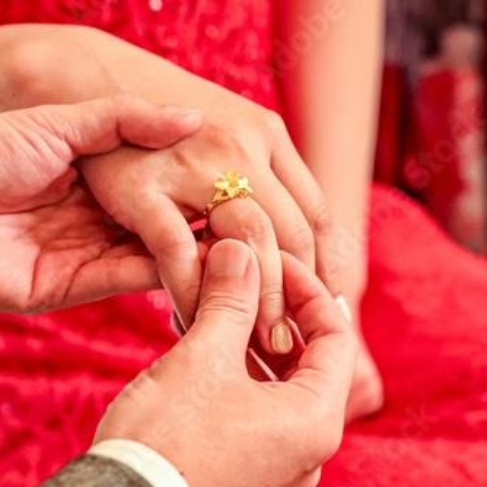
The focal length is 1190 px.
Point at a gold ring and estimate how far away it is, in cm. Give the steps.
Pixel: (229, 190)
Edges: (204, 212), (247, 178)
Size in pixels = sqrt((247 - 204)^2 + (212 - 178)^2) = 55 px
Actual size: about 2.0 cm
Distance = focal length * actual size / size in pixels = 1190 * 2.0 / 55 = 43.3 cm
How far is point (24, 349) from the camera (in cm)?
51.3
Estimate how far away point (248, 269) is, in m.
0.406
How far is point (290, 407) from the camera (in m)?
0.376
